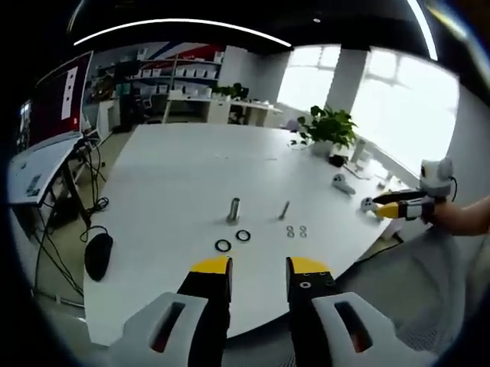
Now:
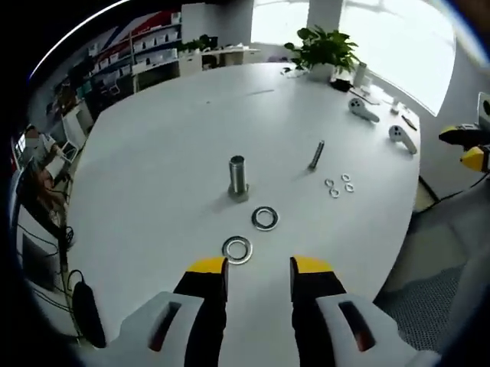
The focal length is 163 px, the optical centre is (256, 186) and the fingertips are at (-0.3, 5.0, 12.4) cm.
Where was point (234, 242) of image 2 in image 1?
[222, 242]
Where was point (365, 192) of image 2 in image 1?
[315, 239]
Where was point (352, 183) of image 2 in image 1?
[306, 232]
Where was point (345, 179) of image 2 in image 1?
[302, 228]
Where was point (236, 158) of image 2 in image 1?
[236, 199]
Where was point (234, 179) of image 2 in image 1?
[232, 210]
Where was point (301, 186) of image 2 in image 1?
[271, 225]
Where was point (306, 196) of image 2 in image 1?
[271, 232]
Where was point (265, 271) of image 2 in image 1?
[238, 266]
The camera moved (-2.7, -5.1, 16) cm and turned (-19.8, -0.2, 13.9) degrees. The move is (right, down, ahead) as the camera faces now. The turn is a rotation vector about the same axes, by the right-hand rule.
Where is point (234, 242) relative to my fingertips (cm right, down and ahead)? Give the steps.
In image 1: (222, 242)
Lens distortion: too large to triangulate
Depth by eye ≈ 18.7 cm
Right of the camera ≈ -2.7 cm
Down from the camera ≈ 6.8 cm
From the fingertips = (right, down, depth) - fingertips = (-2.7, 6.8, 18.7) - (-0.3, 5.0, 12.4) = (-2.4, 1.8, 6.3) cm
Between the fingers? no
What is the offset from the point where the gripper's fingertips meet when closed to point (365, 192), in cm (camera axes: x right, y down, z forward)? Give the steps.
In image 1: (315, 239)
Lens distortion: too large to triangulate
Depth by eye ≈ 24.4 cm
Right of the camera ≈ 19.4 cm
Down from the camera ≈ 1.0 cm
From the fingertips = (right, down, depth) - fingertips = (19.4, 1.0, 24.4) - (-0.3, 5.0, 12.4) = (19.7, -4.0, 12.0) cm
Between the fingers? no
